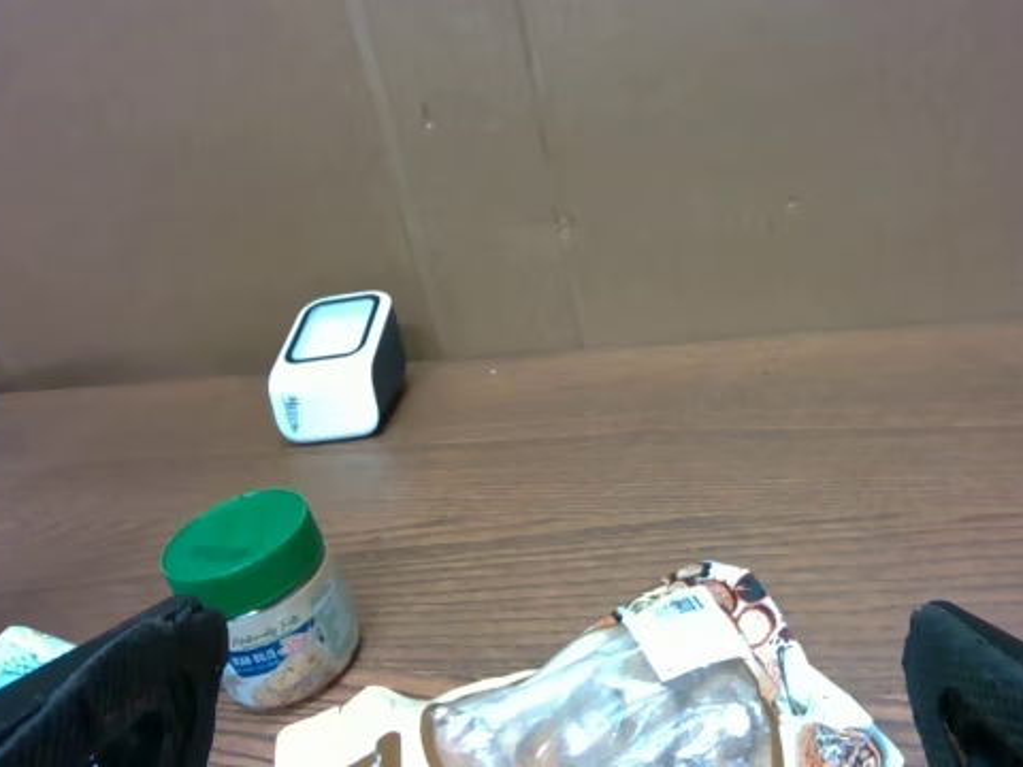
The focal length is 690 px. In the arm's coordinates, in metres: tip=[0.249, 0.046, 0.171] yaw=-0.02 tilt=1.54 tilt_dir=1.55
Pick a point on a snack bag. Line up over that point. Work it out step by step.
Snack bag: at (685, 684)
Going straight down, the gripper lands: below the image
Error right in the image ≈ 0.016 m
Error up in the image ≈ 0.113 m
Image right, in the arm's axes = (cos(yaw), sin(yaw)) = (cos(-0.02), sin(-0.02)) = (1.000, -0.020)
Image up, in the arm's axes = (-sin(yaw), cos(yaw)) = (0.020, 1.000)
Move = error right × image right + error up × image up = 0.016 × (1.000, -0.020) + 0.113 × (0.020, 1.000) = (0.018, 0.113) m
New position = tip + move = (0.249, 0.046) + (0.018, 0.113) = (0.267, 0.159) m
Length of the move = √(0.018² + 0.113²) = 0.114 m
Already lined up (within 0.02 m)? 0.114 ≥ 0.02, so no
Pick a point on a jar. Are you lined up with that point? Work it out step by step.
Jar: at (246, 557)
Going straight down, the gripper lands: below the image
Error right in the image ≈ -0.164 m
Error up in the image ≈ 0.163 m
Image right, in the arm's axes = (cos(yaw), sin(yaw)) = (cos(-0.02), sin(-0.02)) = (1.000, -0.020)
Image up, in the arm's axes = (-sin(yaw), cos(yaw)) = (0.020, 1.000)
Move = error right × image right + error up × image up = -0.164 × (1.000, -0.020) + 0.163 × (0.020, 1.000) = (-0.161, 0.166) m
New position = tip + move = (0.249, 0.046) + (-0.161, 0.166) = (0.088, 0.212) m
Length of the move = √((-0.161)² + 0.166²) = 0.231 m
Lined up (within 0.02 m)? 0.231 ≥ 0.02, so no
